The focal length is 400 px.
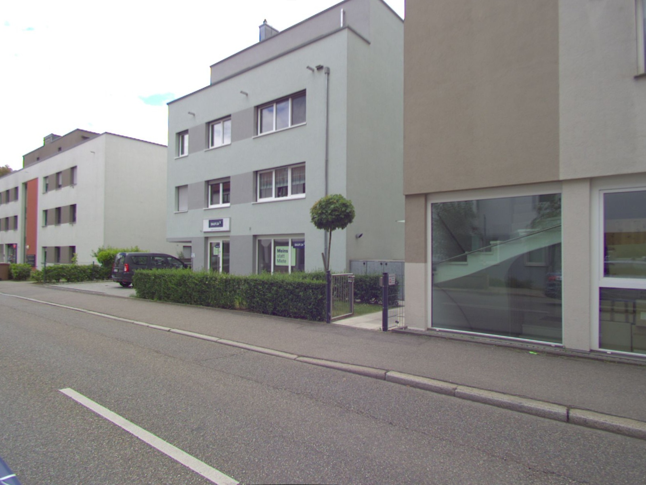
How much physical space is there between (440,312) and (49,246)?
34.1 m

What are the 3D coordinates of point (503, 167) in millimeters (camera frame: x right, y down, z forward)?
(2966, -1207, 6875)

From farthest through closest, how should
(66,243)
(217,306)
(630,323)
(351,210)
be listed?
(66,243) → (217,306) → (351,210) → (630,323)

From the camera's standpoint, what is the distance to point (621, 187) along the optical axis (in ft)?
20.1

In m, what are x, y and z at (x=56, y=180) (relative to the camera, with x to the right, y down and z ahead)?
(-21.57, -4.88, 31.14)

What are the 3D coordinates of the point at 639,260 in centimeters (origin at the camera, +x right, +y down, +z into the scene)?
(450, 25, 609)

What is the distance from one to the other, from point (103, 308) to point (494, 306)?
10.6 metres

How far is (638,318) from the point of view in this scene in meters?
6.07

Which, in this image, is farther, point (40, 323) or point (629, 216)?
point (40, 323)

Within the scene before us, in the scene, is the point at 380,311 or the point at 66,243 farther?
the point at 66,243

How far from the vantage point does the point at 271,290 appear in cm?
953

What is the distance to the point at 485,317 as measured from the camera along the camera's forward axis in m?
9.18

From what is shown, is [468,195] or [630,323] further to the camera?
[468,195]

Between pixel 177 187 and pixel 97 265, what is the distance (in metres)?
10.1

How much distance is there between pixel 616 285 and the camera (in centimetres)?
610

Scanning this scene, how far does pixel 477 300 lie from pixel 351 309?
3422 mm

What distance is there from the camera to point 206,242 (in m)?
19.0

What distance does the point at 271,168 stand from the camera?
16.4m

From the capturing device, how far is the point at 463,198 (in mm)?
7434

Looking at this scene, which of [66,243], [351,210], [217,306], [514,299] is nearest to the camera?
[514,299]

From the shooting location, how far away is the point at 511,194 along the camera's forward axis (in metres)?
6.99

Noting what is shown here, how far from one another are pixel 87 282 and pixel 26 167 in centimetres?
2768

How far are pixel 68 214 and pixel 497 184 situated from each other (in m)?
31.5
